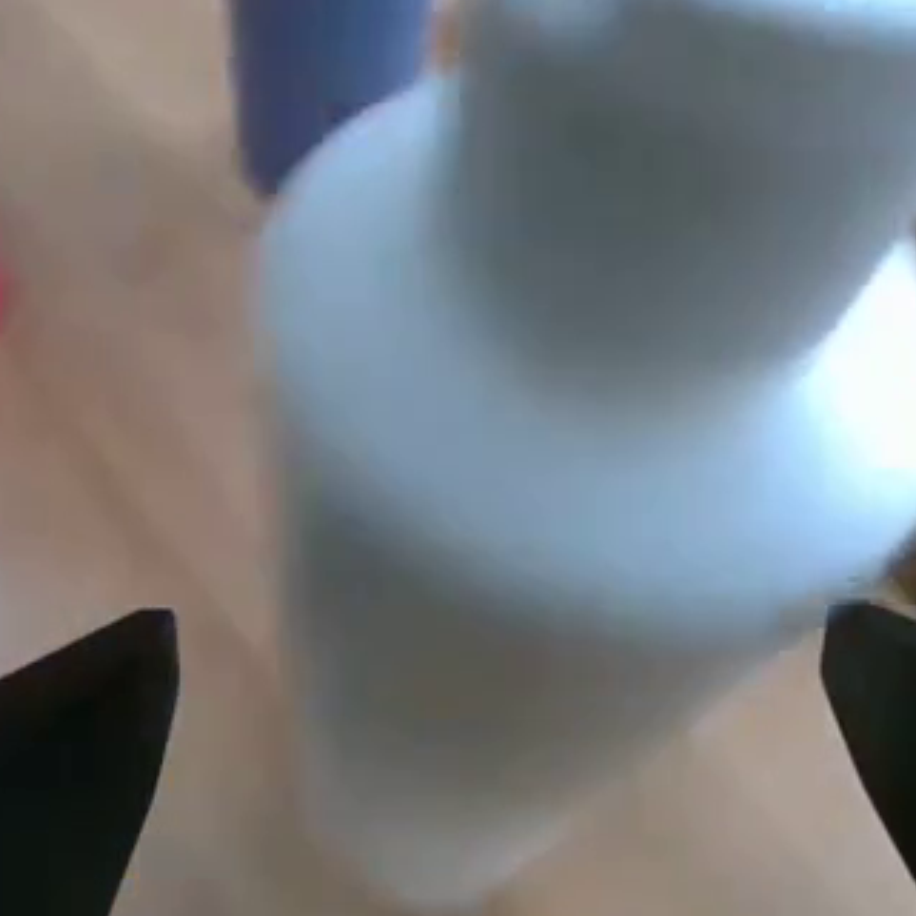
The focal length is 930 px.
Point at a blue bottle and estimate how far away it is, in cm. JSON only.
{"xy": [329, 21], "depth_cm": 20.4}
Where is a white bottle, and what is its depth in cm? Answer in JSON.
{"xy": [606, 326], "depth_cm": 4.9}
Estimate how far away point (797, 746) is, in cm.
18.8
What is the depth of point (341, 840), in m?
0.157
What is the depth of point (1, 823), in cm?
7.0
